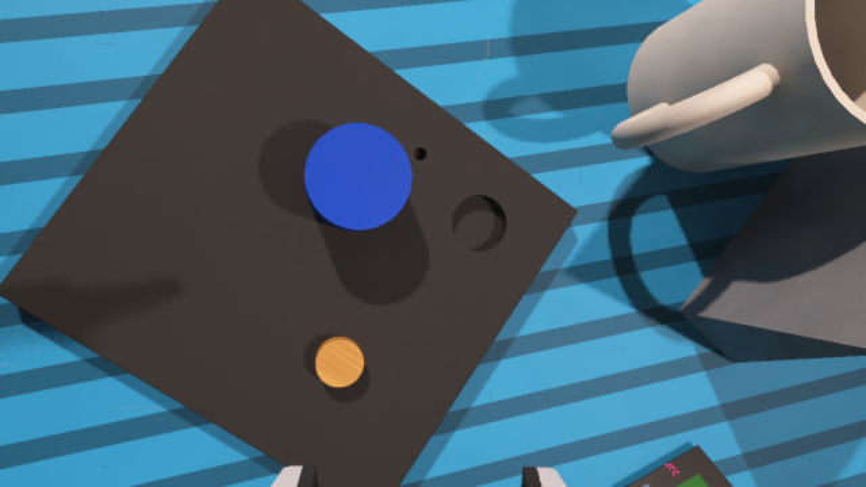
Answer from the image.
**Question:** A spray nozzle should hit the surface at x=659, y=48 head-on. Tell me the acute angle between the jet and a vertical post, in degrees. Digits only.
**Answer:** 90

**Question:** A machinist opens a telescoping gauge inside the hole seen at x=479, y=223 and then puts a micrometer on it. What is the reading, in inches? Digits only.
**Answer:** 0.9

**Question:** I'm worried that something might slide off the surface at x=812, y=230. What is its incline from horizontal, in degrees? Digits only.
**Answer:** 90

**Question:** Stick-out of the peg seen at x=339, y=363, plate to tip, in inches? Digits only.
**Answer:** 0.3

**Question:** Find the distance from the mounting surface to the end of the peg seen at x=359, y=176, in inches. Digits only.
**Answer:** 1.1

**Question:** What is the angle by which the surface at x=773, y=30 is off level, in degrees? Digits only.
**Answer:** 90

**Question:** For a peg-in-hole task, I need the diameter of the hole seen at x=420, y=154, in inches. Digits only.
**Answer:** 0.2

